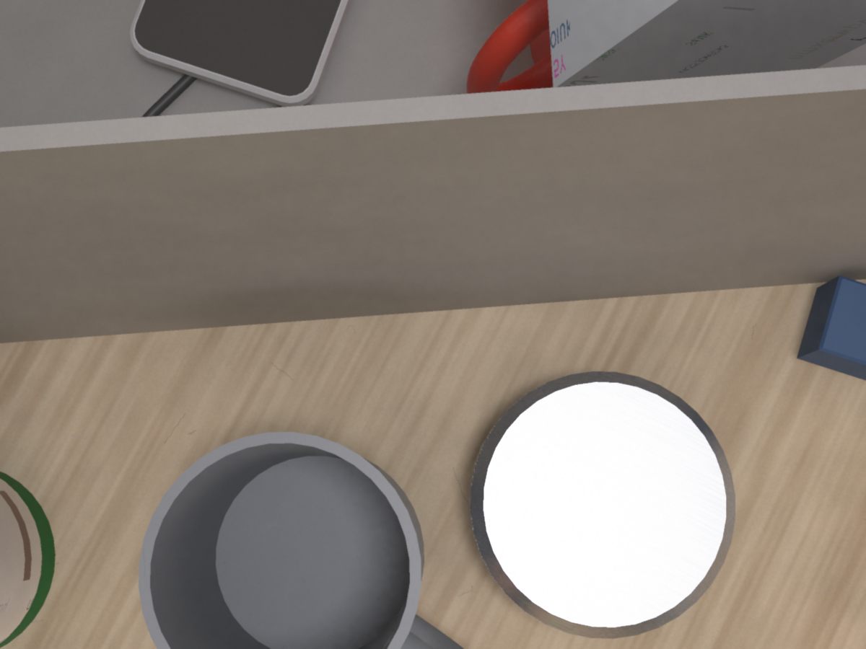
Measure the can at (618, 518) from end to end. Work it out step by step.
Actual span ≈ 8.4 cm
Edge pixels: (502, 417), (704, 593)
Span in the image = √((704 - 502)² + (593 - 417)²) = 268 px
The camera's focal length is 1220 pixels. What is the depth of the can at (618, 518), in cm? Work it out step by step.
Depth = focal length · actual span / span in the image = 1220 · 8.4 / 268 = 38.2 cm
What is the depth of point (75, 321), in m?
0.396
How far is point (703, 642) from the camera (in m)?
0.416
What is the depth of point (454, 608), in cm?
41.7
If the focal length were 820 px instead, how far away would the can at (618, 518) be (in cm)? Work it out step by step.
Depth = focal length · actual span / span in the image = 820 · 8.4 / 268 = 25.7 cm
